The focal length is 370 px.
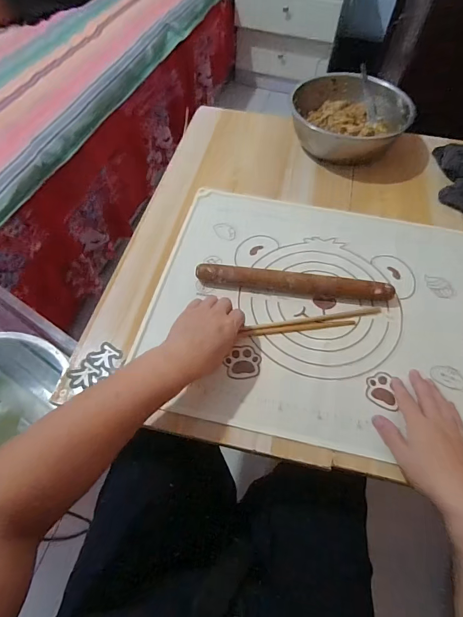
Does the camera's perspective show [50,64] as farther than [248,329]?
Yes

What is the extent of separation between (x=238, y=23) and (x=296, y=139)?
49.35 inches

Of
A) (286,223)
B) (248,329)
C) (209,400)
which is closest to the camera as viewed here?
(209,400)

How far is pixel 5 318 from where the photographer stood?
0.661m

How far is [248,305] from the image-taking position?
541mm

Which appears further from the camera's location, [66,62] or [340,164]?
[66,62]

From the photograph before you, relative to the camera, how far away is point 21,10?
3.627 ft

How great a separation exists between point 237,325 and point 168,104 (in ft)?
3.627

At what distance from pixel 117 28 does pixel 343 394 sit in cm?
124.2

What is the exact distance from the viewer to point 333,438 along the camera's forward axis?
17.39 inches

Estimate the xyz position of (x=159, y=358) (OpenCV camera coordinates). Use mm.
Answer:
(-75, 52, 389)

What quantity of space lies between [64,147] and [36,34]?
492mm

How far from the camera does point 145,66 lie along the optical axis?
3.597 feet

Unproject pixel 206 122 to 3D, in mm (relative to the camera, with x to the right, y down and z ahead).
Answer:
(-54, -395, 791)

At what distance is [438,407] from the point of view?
1.415 ft

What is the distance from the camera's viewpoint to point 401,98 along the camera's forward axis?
0.709 metres

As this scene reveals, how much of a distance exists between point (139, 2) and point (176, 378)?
136.2cm

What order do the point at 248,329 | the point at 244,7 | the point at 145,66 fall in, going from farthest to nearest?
the point at 244,7 > the point at 145,66 > the point at 248,329

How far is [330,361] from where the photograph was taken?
1.627 feet

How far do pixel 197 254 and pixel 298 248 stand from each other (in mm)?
163

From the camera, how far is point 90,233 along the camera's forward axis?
1050 mm

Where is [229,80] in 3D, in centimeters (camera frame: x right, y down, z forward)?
(-1.1, -110.0, 179.5)
